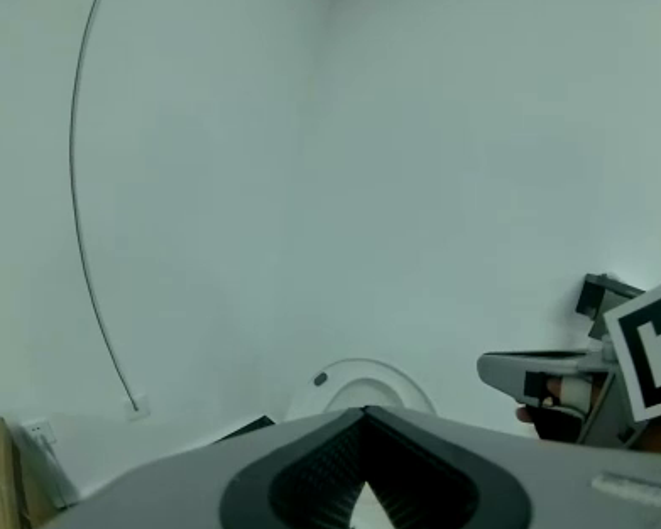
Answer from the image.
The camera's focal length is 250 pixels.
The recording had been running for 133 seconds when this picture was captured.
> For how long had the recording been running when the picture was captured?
The recording had been running for 133 seconds.
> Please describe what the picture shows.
The picture shows the corner of a pale-walled room with a long cable hanging down to a wall fitting, a rounded white object at the lower centre, and a hand holding a grey device on the right.
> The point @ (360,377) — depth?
49 cm
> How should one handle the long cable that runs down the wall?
Gently, without tugging or sharply bending it
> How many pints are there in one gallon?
Eight pints
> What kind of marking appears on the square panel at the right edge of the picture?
A bold black-and-white geometric marking
